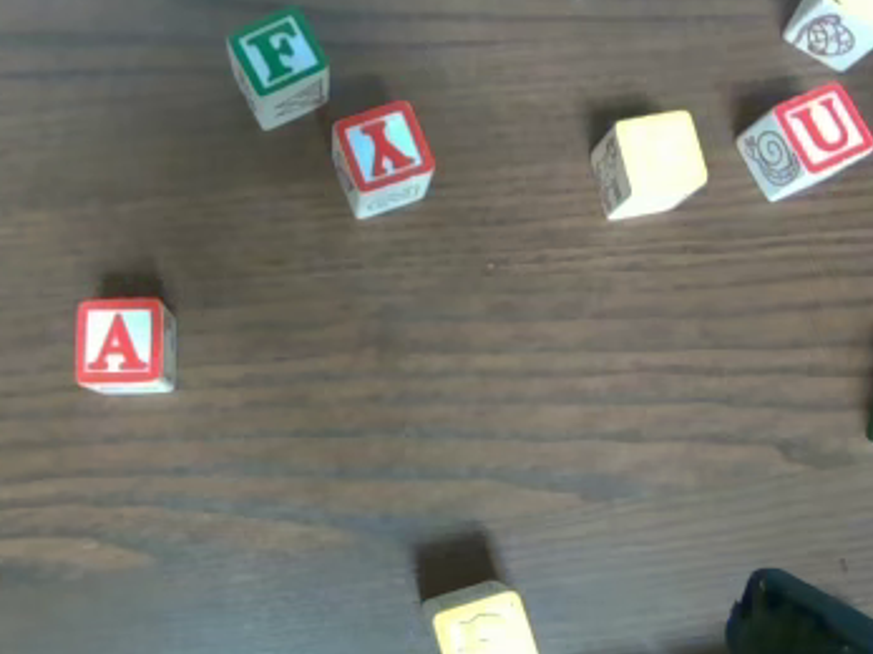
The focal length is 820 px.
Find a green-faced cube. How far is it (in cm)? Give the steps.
Position in the image: (278, 54)
Edges: (257, 21), (303, 113)
Size in pixels = √((303 - 257)² + (113 - 21)²) = 103 px
Real size ≈ 3.9 cm
Distance from the camera = focal length × real size / size in pixels = 820 × 3.9 / 103 = 31.0 cm
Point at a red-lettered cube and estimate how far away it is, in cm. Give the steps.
Position in the image: (127, 340)
Edges: (76, 347), (174, 347)
Size in pixels = 174 - 76 = 98 px
Real size ≈ 3.4 cm
Distance from the camera = focal length × real size / size in pixels = 820 × 3.4 / 98 = 28.4 cm
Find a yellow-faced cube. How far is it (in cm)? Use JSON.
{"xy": [479, 615], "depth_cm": 27.0}
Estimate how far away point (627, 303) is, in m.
0.322
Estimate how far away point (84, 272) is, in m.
0.322
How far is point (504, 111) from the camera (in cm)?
33.6
